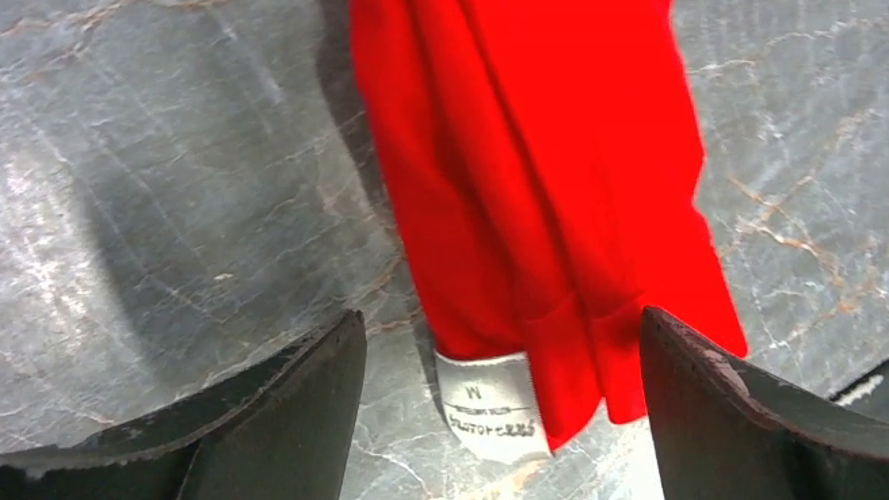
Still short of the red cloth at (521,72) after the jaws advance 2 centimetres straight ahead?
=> Yes
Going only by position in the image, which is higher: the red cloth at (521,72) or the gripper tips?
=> The red cloth at (521,72)
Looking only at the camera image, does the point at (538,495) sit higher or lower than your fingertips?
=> Lower
